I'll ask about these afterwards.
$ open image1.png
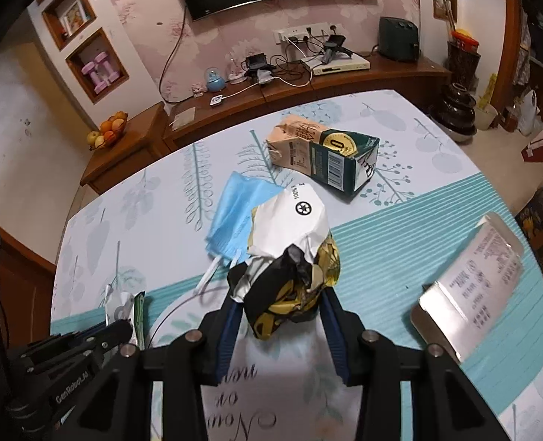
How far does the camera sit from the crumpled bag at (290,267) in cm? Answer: 9.4 cm
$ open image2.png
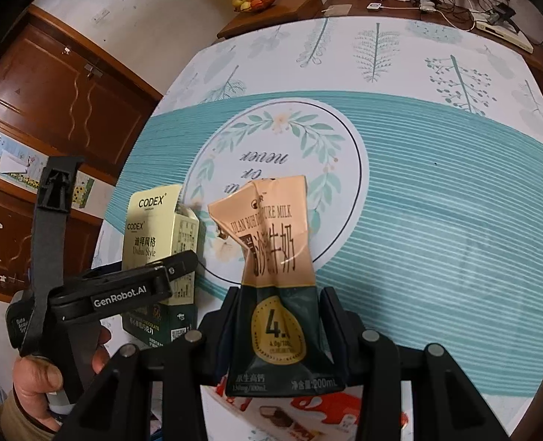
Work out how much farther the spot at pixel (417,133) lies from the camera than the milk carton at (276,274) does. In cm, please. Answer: 5.7 cm
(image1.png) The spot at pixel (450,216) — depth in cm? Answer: 16.1 cm
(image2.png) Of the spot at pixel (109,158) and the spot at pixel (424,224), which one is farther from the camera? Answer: The spot at pixel (109,158)
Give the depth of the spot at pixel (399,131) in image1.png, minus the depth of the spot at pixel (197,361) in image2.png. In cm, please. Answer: 16.9 cm
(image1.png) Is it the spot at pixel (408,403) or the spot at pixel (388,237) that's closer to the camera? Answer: The spot at pixel (408,403)
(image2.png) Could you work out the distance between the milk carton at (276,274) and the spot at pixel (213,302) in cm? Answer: 12.3 cm
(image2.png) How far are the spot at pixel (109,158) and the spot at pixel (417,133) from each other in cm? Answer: 213.3 cm
